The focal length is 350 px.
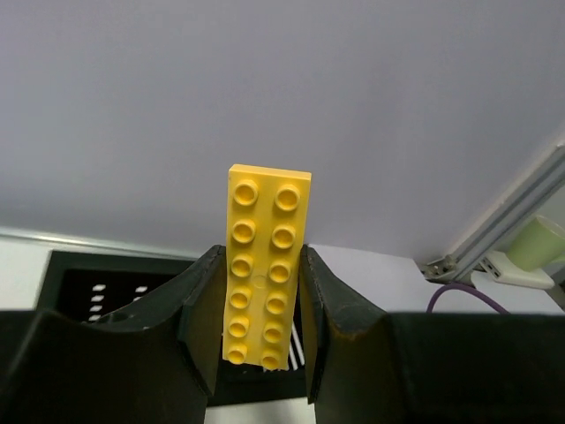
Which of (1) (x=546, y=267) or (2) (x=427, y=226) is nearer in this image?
(2) (x=427, y=226)

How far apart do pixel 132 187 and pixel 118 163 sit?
35 mm

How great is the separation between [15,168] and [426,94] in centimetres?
47.6

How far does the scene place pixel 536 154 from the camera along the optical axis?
513 mm

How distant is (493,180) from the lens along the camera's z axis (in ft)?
1.769

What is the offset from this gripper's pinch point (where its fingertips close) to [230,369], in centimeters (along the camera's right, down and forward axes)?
(-2.2, 7.8, 6.4)

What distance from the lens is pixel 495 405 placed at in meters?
0.029

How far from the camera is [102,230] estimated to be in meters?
0.444

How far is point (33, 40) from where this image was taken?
0.302m

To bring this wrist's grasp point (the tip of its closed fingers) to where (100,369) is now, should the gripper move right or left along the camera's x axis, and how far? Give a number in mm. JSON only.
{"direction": "left", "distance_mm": 20}

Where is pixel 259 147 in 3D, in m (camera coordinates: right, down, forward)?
(-0.019, -0.081, 0.417)

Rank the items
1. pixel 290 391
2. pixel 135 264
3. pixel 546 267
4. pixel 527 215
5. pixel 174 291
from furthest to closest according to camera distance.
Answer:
1. pixel 546 267
2. pixel 527 215
3. pixel 135 264
4. pixel 290 391
5. pixel 174 291

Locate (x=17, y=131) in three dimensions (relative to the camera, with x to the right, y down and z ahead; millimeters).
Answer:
(-263, -86, 348)

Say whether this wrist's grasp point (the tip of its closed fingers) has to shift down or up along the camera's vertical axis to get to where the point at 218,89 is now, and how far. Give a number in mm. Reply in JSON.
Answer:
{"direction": "up", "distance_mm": 148}

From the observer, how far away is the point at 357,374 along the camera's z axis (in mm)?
52

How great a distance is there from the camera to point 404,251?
615 millimetres

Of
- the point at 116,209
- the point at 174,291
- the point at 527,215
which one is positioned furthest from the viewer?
the point at 527,215

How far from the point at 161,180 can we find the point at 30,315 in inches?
15.83

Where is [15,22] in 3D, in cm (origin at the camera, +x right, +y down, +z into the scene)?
(-22.1, -16.3, 29.1)

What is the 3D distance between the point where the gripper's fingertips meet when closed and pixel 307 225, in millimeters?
375

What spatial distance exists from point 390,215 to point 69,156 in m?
0.446

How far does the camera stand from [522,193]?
1.758 feet

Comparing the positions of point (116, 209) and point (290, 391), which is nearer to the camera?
point (290, 391)

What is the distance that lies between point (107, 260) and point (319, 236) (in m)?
0.355

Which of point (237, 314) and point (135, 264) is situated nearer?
point (237, 314)

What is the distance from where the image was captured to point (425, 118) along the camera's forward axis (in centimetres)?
43.7

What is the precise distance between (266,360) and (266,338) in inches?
0.58
